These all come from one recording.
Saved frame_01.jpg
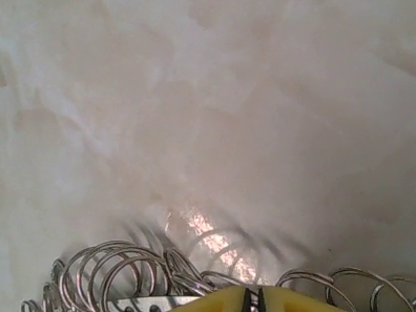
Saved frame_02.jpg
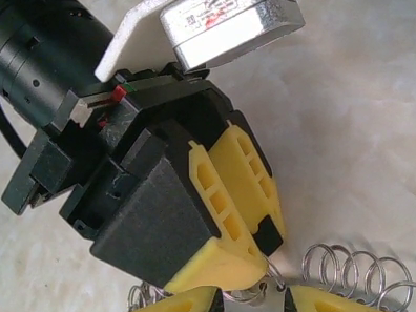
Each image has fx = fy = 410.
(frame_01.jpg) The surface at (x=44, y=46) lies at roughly 0.151 m from the camera.
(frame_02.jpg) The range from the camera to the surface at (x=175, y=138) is 0.159 m.
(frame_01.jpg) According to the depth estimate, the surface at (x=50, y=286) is 0.154 m from the camera.
